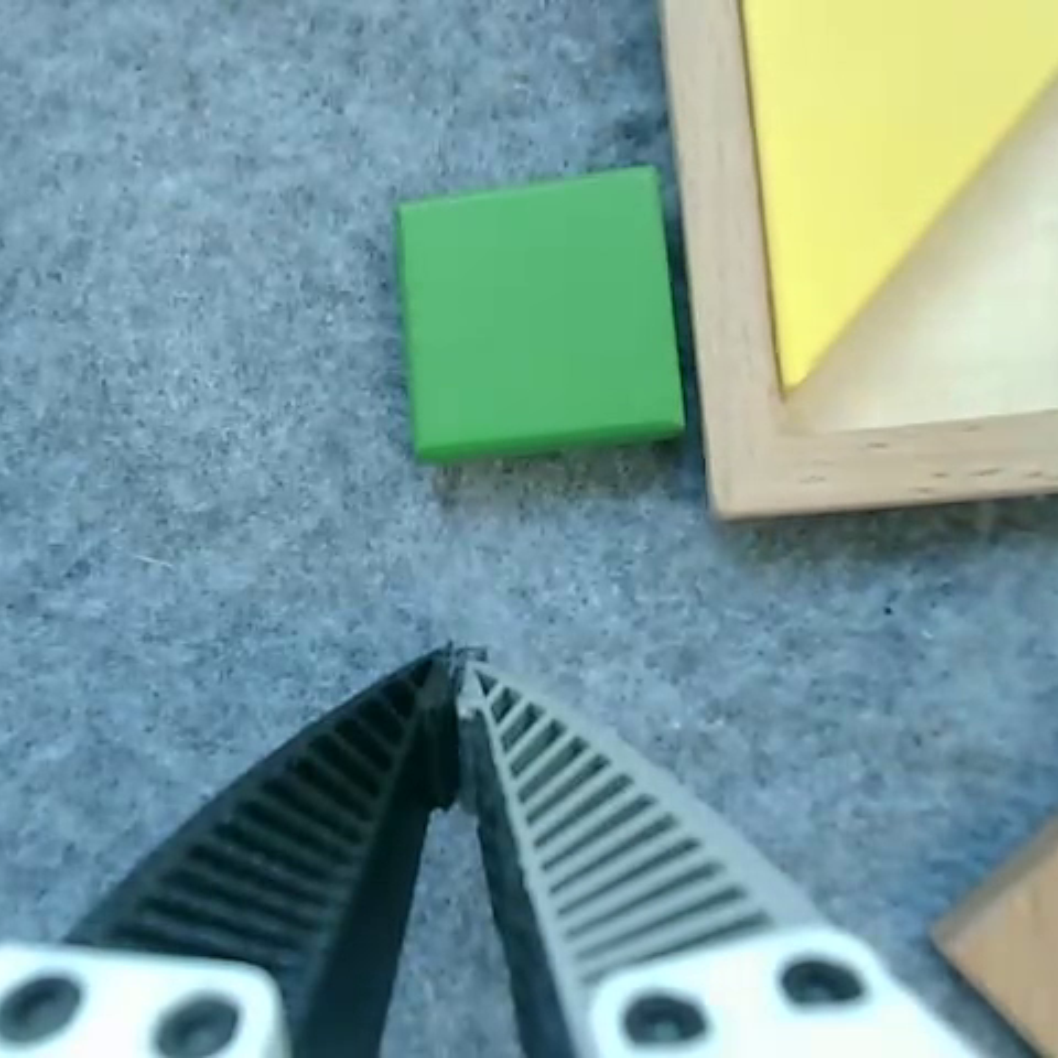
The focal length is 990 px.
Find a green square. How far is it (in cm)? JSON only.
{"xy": [538, 316], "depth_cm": 12.3}
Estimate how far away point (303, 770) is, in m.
0.102
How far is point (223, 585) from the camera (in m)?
0.136
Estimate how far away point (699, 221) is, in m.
0.123
